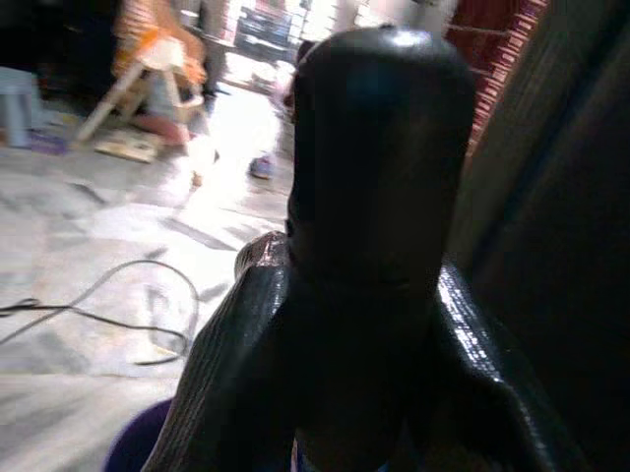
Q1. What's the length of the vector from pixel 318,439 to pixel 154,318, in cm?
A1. 121.8 centimetres

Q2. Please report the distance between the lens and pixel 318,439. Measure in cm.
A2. 7.4 centimetres

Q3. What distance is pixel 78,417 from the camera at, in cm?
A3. 87.2 centimetres

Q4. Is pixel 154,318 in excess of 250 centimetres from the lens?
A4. No

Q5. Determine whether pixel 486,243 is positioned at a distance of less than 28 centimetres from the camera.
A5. No

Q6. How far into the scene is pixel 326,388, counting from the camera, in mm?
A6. 68 millimetres

